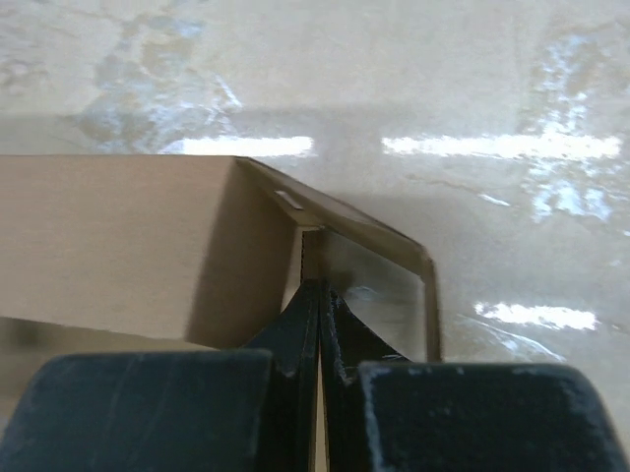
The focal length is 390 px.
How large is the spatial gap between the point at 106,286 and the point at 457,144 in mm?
144

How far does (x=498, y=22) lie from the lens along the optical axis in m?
0.158

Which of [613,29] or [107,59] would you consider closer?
[613,29]

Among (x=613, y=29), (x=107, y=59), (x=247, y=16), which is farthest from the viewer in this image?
(x=107, y=59)

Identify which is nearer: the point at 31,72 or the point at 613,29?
the point at 613,29

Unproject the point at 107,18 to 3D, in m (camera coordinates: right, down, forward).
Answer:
(-0.114, -0.118, 0.202)

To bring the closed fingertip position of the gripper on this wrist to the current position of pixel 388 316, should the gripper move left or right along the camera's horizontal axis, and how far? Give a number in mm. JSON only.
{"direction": "right", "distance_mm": 33}

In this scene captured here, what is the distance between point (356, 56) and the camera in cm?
17.4

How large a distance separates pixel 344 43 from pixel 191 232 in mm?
124

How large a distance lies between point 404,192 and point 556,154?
64mm

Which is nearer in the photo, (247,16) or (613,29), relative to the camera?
(613,29)

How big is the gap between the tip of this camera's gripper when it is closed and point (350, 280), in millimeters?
40

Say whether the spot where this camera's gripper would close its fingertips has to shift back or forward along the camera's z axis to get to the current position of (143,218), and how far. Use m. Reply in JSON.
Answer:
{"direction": "back", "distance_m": 0.048}

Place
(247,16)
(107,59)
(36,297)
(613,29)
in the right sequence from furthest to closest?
(107,59)
(247,16)
(613,29)
(36,297)

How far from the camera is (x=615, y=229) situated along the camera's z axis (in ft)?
0.515

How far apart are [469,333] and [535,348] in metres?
0.029

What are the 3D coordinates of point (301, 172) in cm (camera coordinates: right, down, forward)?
(-1.0, -3.3, 18.7)

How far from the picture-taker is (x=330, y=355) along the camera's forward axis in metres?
0.077

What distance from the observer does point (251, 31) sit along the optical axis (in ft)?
0.604

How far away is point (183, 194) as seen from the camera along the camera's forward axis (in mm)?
103

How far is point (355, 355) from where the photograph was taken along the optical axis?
78mm

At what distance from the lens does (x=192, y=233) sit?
0.323 feet

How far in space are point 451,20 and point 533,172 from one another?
0.073 m

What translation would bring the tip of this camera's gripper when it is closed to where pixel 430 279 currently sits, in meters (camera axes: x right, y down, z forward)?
(0.051, -0.001, 0.027)

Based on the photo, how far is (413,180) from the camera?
0.572 feet

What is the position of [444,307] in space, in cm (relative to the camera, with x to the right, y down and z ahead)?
(5.6, 3.0, 17.8)

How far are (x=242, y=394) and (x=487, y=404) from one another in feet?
0.065
